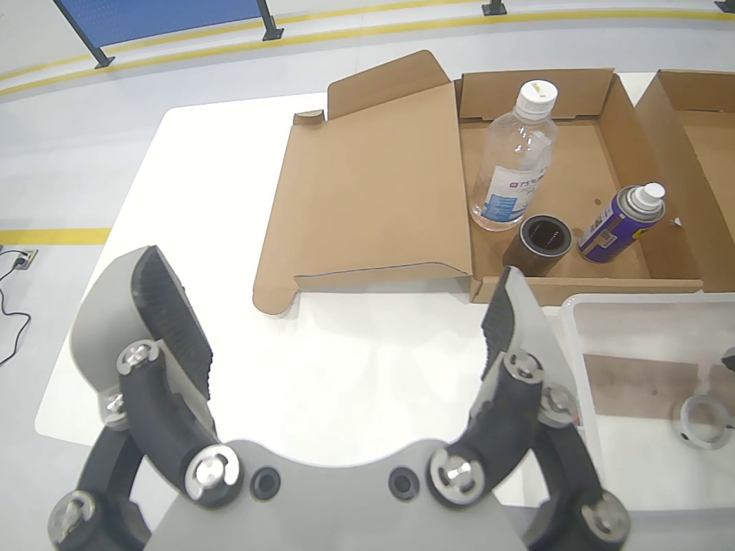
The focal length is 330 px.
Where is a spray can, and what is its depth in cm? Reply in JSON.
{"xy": [639, 206], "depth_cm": 29.4}
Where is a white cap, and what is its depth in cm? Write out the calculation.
Location: (538, 96)
Endpoints: (529, 119), (542, 81)
Size in the image = √((542 − 529)² + (119 − 81)²) = 40 px
True size ≈ 3.3 cm
Distance from the camera = focal length × true size ÷ size in the image = 330 × 3.3 ÷ 40 = 27.2 cm
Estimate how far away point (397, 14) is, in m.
2.136
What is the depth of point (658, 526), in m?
0.256
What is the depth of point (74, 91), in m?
2.435
